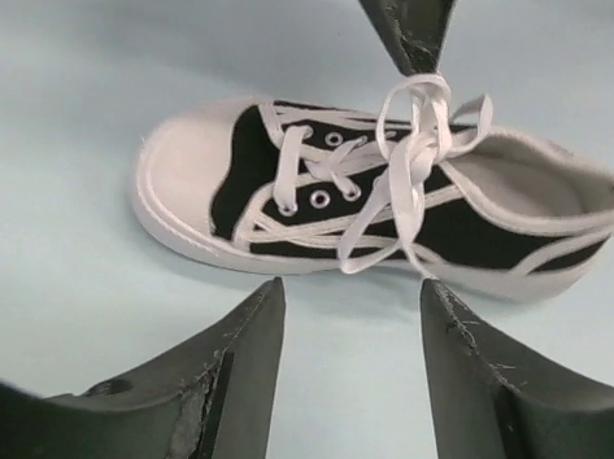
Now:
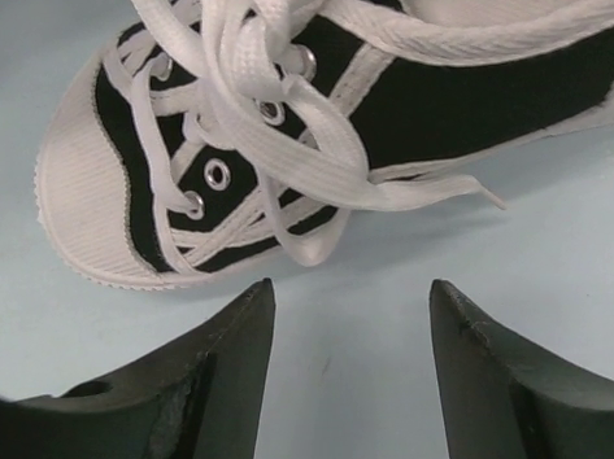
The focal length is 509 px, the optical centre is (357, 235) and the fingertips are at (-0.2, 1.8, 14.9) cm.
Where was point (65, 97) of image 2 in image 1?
[213, 105]
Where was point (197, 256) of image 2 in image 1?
[262, 236]
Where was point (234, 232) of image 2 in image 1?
[303, 234]
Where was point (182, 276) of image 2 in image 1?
[229, 246]
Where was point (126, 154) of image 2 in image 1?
[238, 157]
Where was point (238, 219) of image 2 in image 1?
[313, 228]
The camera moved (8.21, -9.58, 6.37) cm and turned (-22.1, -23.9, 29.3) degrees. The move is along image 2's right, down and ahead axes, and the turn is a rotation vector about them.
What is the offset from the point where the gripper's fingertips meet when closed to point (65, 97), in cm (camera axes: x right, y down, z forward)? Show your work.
Same point in image 1: (213, 105)
Lens distortion: small
Without the rotation = (213, 105) rotated by (22.1, 23.9, -29.3) degrees = (314, -69)
Shift in x = 314 - 65 = 249 px
Pixels from centre = 314 - 357 = -43 px
Depth = (focal length * move right - pixels from centre * move ahead) / shift = (509 * 8.21 - (-43) * 6.37) / 249 = (4178.89 - (-273.91)) / 249 = 4452.8 / 249 = 17.9 cm
Right of the camera = (x - centre x) * depth / focal length = (65 - 357) * 17.9 / 509 = -10.3 cm
Down from the camera = (y - centre y) * depth / focal length = (97 - 235) * 17.9 / 509 = -4.9 cm
From the fingertips = (right, down, depth) - fingertips = (-10.3, -4.9, 17.9) - (-0.2, 1.8, 14.9) = (-10.1, -6.7, 3.0) cm
Between the fingers? no
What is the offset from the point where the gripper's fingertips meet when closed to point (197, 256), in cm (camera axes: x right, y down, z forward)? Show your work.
Same point in image 1: (262, 236)
Lens distortion: small
Without the rotation = (262, 236) rotated by (22.1, 23.9, -29.3) degrees = (432, 30)
Shift in x = 432 - 197 = 235 px
Pixels from centre = 432 - 357 = 75 px
Depth = (focal length * move right - pixels from centre * move ahead) / shift = (509 * 8.21 - 75 * 6.37) / 235 = (4178.89 - 477.75) / 235 = 3701.14 / 235 = 15.7 cm
Right of the camera = (x - centre x) * depth / focal length = (197 - 357) * 15.7 / 509 = -4.9 cm
Down from the camera = (y - centre y) * depth / focal length = (256 - 235) * 15.7 / 509 = 0.6 cm
From the fingertips = (right, down, depth) - fingertips = (-4.9, 0.6, 15.7) - (-0.2, 1.8, 14.9) = (-4.7, -1.2, 0.8) cm
Between the fingers? maybe
